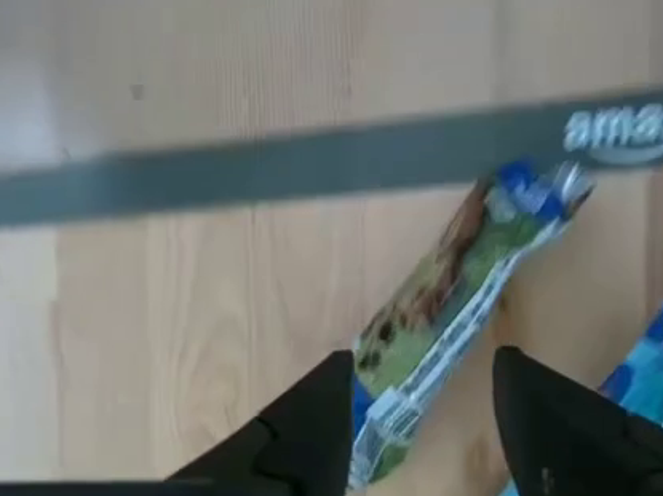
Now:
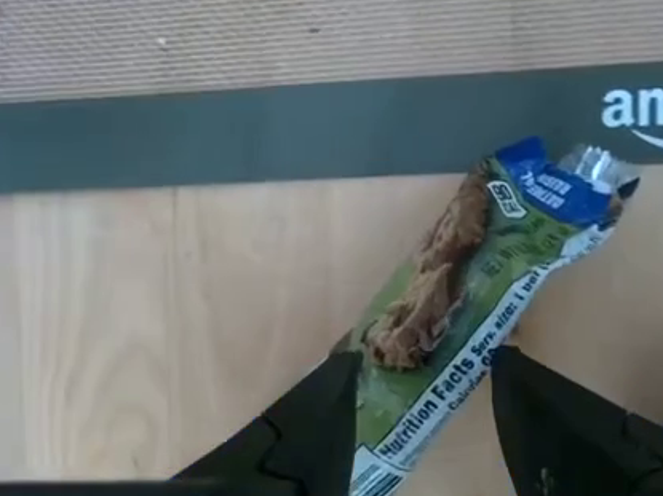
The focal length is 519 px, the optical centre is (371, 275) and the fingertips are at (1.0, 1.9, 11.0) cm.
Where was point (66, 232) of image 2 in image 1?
[181, 241]
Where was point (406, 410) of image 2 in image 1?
[421, 359]
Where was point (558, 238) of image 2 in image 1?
[531, 231]
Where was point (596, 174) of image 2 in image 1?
[569, 182]
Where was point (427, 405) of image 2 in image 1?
[435, 355]
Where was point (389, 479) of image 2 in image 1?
[409, 413]
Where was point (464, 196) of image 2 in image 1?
[469, 204]
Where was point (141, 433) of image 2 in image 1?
[229, 387]
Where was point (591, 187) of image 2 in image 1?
[562, 192]
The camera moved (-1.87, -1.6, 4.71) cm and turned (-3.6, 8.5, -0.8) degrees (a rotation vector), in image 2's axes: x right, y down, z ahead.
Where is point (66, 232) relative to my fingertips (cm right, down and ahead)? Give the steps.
Match in image 1: (181, 241)
Lens distortion: small
Without the rotation = (181, 241) rotated by (3.6, -8.5, 0.8) degrees = (87, 201)
Shift in y = 201 - 232 = -31 px
Pixels from centre = 201 - 275 = -74 px
Depth = (focal length * move down - pixels from centre * move ahead) / shift = (519 * (-1.6) - (-74) * 4.71) / (-31) = (-830.4 - (-348.54)) / (-31) = -481.86 / (-31) = 15.5 cm
Right of the camera = (x - centre x) * depth / focal length = (66 - 371) * 15.5 / 519 = -9.1 cm
Down from the camera = (y - centre y) * depth / focal length = (232 - 275) * 15.5 / 519 = -1.3 cm
From the fingertips = (right, down, depth) - fingertips = (-9.1, -1.3, 15.5) - (1.0, 1.9, 11.0) = (-10.1, -3.2, 4.5) cm
Is that point where the fingertips would close? no
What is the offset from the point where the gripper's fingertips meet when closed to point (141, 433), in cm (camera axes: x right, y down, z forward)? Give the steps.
Match in image 1: (229, 387)
Lens distortion: small
Without the rotation = (229, 387) rotated by (3.6, -8.5, 0.8) degrees = (143, 356)
Shift in y = 356 - 433 = -77 px
Pixels from centre = 356 - 275 = 81 px
Depth = (focal length * move down - pixels from centre * move ahead) / shift = (519 * (-1.6) - 81 * 4.71) / (-77) = (-830.4 - 381.51) / (-77) = -1211.91 / (-77) = 15.7 cm
Right of the camera = (x - centre x) * depth / focal length = (141 - 371) * 15.7 / 519 = -7.0 cm
Down from the camera = (y - centre y) * depth / focal length = (433 - 275) * 15.7 / 519 = 4.8 cm
From the fingertips = (right, down, depth) - fingertips = (-7.0, 4.8, 15.7) - (1.0, 1.9, 11.0) = (-8.0, 2.9, 4.7) cm
Is that point where the fingertips would close? no
